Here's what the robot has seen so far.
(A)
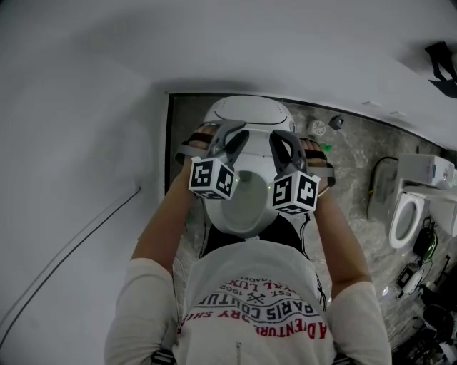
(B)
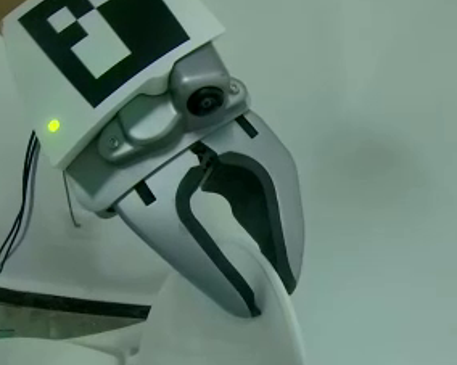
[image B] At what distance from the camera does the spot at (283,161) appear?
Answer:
approx. 14.7 centimetres
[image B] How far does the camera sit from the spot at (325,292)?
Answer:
approx. 50.8 centimetres
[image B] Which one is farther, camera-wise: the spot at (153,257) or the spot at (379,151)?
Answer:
the spot at (153,257)
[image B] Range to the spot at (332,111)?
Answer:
approx. 61.4 centimetres
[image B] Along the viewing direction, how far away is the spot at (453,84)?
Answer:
approx. 37.3 centimetres
